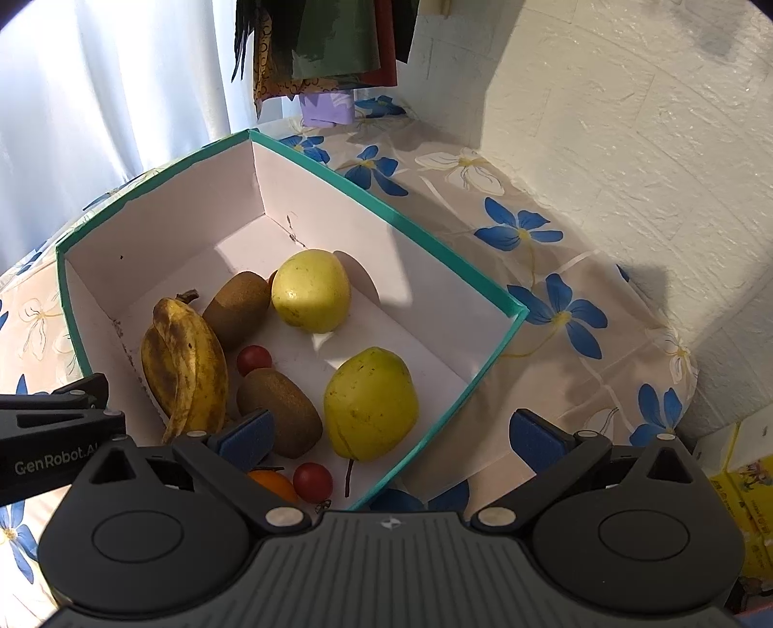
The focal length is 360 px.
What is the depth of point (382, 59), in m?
0.252
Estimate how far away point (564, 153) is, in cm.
35.0
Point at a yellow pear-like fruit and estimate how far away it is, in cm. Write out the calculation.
Position in the image: (371, 402)
Edge pixels: (350, 358), (388, 451)
Size in the image = √((388 − 350)² + (451 − 358)²) = 100 px
Real size ≈ 6.3 cm
Depth = focal length × real size / size in the image = 360 × 6.3 / 100 = 22.7 cm
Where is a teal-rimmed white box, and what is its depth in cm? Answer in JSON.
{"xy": [242, 204], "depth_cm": 33.5}
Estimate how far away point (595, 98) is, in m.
0.275
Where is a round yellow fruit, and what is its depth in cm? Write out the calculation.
Position in the image: (309, 289)
Edge pixels: (311, 249), (311, 332)
Size in the image = 332 − 249 = 83 px
Real size ≈ 6.2 cm
Depth = focal length × real size / size in the image = 360 × 6.2 / 83 = 26.9 cm
